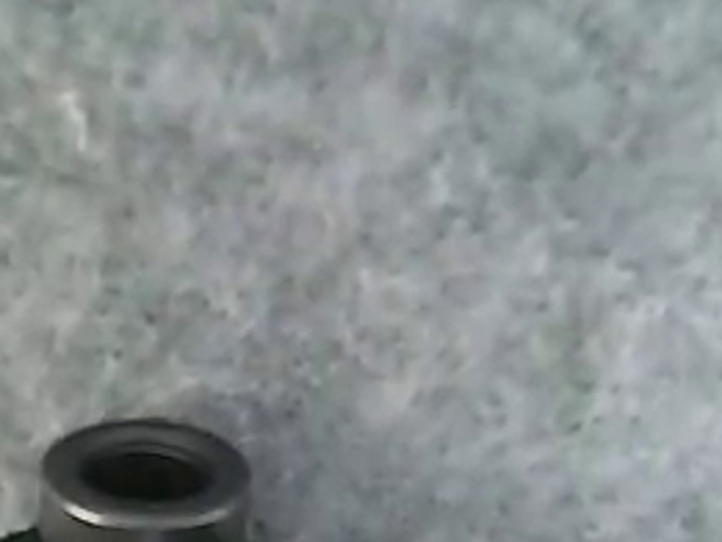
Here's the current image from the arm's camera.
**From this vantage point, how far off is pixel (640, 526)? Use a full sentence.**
Looking through the camera, pixel (640, 526) is about 0.130 metres away.

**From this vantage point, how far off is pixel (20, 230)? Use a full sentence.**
Looking through the camera, pixel (20, 230) is about 0.113 metres away.

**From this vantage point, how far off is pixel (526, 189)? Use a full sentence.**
Looking through the camera, pixel (526, 189) is about 0.119 metres away.

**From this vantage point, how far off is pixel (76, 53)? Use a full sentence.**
Looking through the camera, pixel (76, 53) is about 0.110 metres away.

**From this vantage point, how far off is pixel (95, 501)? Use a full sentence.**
Looking through the camera, pixel (95, 501) is about 0.103 metres away.

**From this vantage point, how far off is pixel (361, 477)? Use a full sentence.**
Looking through the camera, pixel (361, 477) is about 0.124 metres away.

